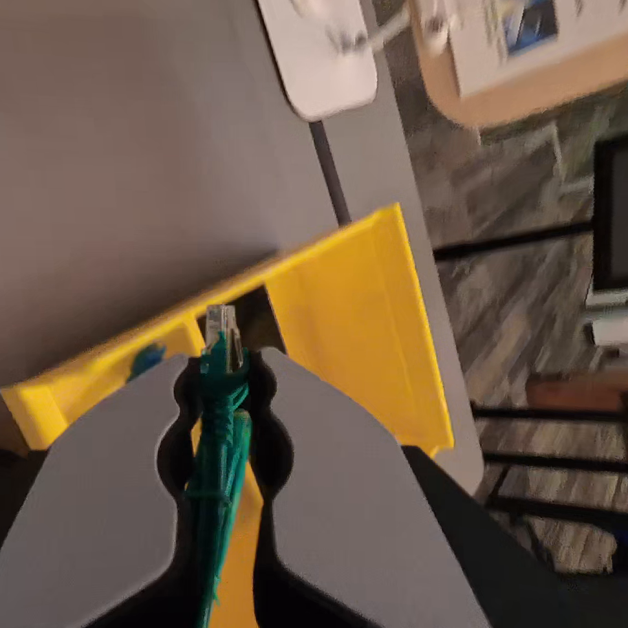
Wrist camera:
> Compute the norm of the vector from the point at 373,539 to the point at 496,368.
A) 5.40 m B) 2.90 m
B
> Compute the norm of the vector from the point at 492,345 to the point at 415,110.
A) 0.40 m B) 1.19 m C) 0.69 m D) 0.23 m
B
> Compute the norm of the vector from the point at 281,345 to the point at 537,370.
A) 3.28 m B) 1.69 m C) 6.36 m
A
> Find the distance between the point at 492,345 and the camera.
A) 4.07 m B) 5.91 m C) 8.58 m D) 2.80 m
D
> I want the one farther from the camera, the point at 281,345 or the point at 415,110.
A) the point at 281,345 B) the point at 415,110
B
> Looking at this photo, is the point at 537,370 or the point at 6,238 farther from where the picture was taken?
A) the point at 537,370 B) the point at 6,238
A
> How far off is the point at 373,539 from whoever took this picture?
A) 0.02 m B) 0.08 m C) 0.15 m D) 0.04 m
B
> Report the depth value at the point at 496,368.
A) 6.05 m B) 2.83 m C) 12.95 m
B
